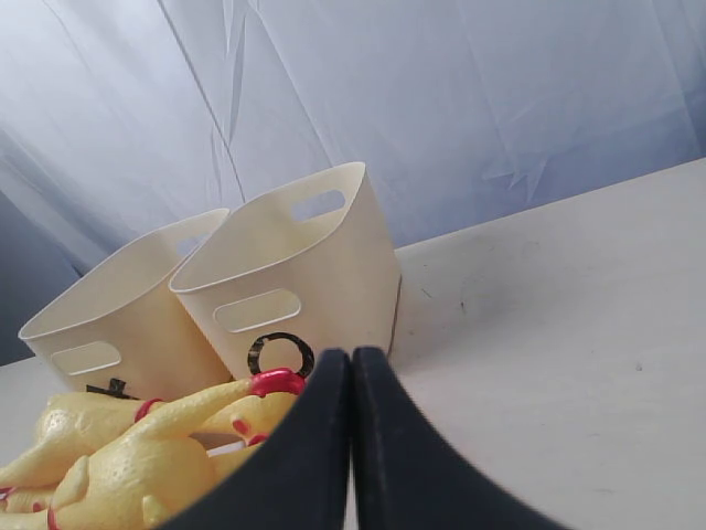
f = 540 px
> Check: the spot at pixel [601, 38] nearer than 200 centimeters to camera?
yes
> Farther one, the spot at pixel [616, 419] or the spot at pixel [595, 303]?
The spot at pixel [595, 303].
> Estimate the camera's range to the spot at pixel [110, 85]. Give it in centimetres.
About 86.8 centimeters from the camera.
> What is the depth value of the spot at pixel [570, 351]? Give it in centimetres.
Depth: 43.2 centimeters.
> I'd like the distance from the camera to the spot at pixel [86, 354]. Give it in centimetres.
It's about 52.8 centimeters away.
> please estimate depth for the spot at pixel [611, 411]
Give it in centimetres.
Looks like 36.6 centimeters.
